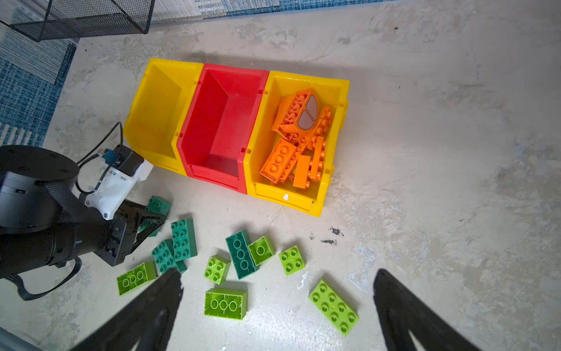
Which way should the teal brick seen at (x=182, y=227) be pushed to move it toward the nearest side edge of the photo, right or left?

Left

Moving the teal brick seen at (x=182, y=227) which way, left or right, would make it less off-centre in the picture?

Right

